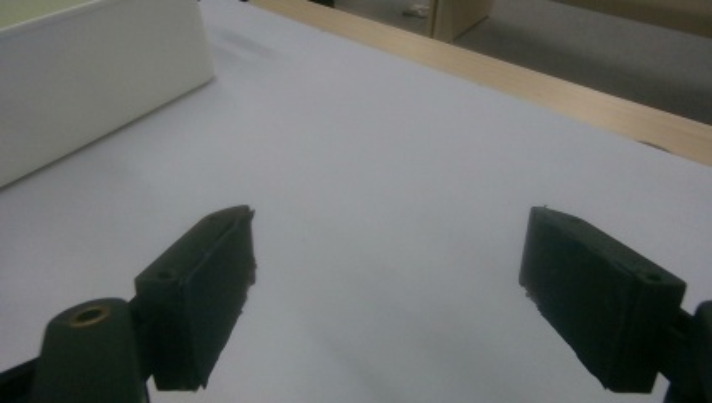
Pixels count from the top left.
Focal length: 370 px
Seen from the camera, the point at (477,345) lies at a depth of 190 millimetres.
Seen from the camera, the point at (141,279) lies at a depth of 62 millimetres.
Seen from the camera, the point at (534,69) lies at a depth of 1655 millimetres.
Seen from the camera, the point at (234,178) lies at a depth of 272 millimetres.
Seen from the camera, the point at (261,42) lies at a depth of 414 millimetres.
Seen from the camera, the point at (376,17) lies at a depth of 2019 millimetres.
